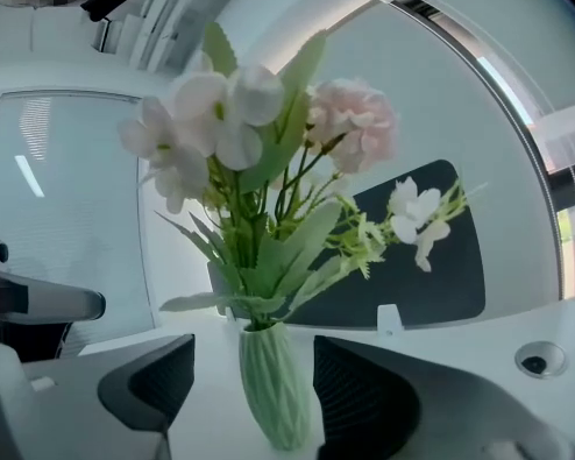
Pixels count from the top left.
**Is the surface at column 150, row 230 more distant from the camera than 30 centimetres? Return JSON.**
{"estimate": true}

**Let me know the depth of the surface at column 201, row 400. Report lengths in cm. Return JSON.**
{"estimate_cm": 15.9}

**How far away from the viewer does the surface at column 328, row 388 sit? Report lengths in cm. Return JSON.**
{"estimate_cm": 6.4}

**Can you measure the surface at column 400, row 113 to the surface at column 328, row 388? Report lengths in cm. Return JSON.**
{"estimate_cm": 56.5}

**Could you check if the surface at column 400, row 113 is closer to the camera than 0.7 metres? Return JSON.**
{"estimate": true}

